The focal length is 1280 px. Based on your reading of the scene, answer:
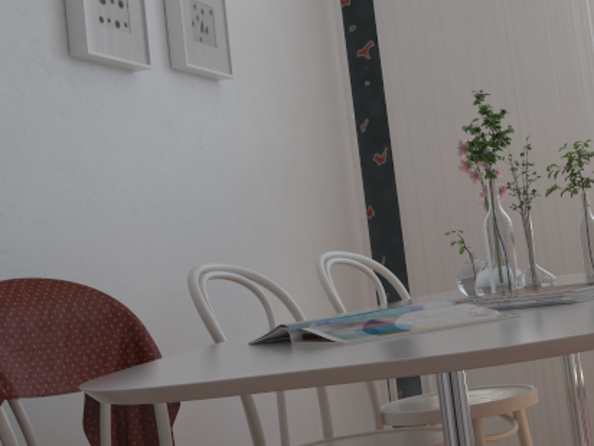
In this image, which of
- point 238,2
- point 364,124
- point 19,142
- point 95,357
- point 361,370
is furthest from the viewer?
point 364,124

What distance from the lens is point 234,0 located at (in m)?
3.85

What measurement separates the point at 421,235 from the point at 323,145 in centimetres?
49

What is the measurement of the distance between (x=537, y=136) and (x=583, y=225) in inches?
77.2

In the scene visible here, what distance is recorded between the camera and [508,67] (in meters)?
4.47

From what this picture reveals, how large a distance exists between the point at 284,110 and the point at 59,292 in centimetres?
192

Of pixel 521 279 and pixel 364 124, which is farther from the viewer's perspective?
pixel 364 124

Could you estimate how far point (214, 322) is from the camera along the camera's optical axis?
8.30 ft

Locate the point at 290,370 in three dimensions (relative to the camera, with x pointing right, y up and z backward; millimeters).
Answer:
(-5, -153, -1368)

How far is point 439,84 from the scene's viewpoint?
4.56 metres

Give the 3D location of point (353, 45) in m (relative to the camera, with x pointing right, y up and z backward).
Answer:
(0.21, 0.66, -4.77)

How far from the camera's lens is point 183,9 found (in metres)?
3.38

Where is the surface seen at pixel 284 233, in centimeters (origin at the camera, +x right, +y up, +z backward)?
(-4, -3, -400)

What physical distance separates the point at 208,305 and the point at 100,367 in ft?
1.14

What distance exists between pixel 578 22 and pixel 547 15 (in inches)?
4.6

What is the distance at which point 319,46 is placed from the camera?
455 cm

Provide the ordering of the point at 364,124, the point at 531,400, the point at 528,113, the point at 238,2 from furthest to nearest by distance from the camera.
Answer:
the point at 364,124 → the point at 528,113 → the point at 238,2 → the point at 531,400

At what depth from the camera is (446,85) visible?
4552 mm

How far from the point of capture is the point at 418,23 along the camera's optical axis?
15.1 ft

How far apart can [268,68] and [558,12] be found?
1093 millimetres

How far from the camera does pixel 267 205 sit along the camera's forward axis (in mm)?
3895

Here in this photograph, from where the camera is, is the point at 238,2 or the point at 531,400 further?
the point at 238,2
